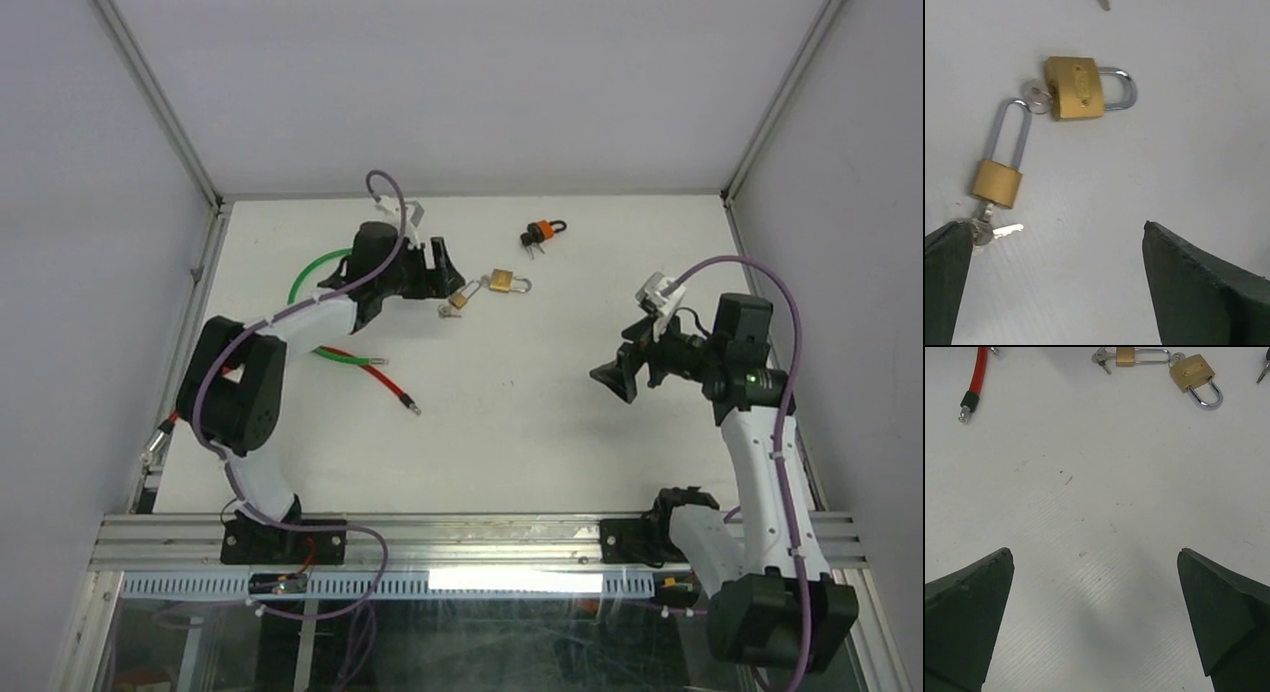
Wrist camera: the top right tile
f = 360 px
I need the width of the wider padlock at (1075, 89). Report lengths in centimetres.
Around 4.6 cm across.
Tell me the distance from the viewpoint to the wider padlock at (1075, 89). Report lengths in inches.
Somewhere near 10.5 in.
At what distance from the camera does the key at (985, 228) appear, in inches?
It's roughly 9.3 in from the lens.
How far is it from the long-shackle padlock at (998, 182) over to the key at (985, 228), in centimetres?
Around 3.1 cm, point to point.
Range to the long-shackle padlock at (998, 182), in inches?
It's roughly 9.3 in from the lens.
